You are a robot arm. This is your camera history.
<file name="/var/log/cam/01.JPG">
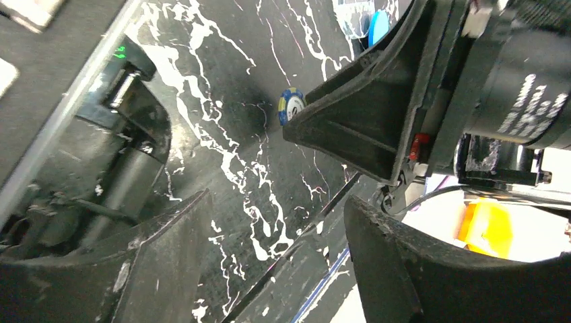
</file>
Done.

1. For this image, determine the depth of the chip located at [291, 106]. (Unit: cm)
20.8 cm
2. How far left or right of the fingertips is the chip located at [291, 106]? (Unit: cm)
right 1.0 cm
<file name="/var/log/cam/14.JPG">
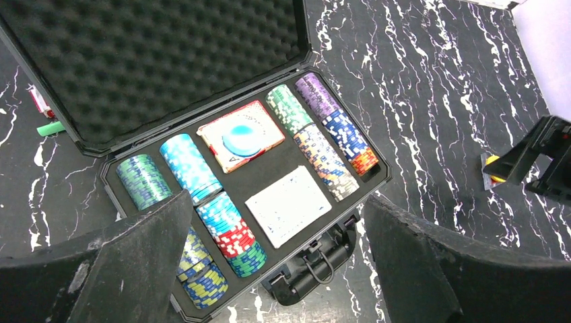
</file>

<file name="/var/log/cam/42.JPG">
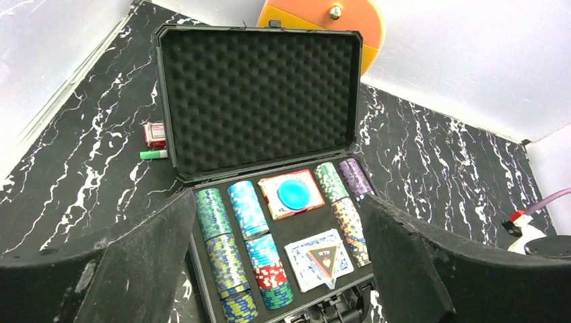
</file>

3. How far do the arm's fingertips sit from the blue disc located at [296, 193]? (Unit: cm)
30.1 cm
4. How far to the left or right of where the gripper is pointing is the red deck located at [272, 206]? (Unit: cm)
left 0.9 cm
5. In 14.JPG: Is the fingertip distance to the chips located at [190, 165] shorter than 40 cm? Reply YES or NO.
YES
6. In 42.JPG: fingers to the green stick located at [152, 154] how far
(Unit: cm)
37.9 cm
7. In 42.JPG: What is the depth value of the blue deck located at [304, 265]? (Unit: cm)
40.6 cm
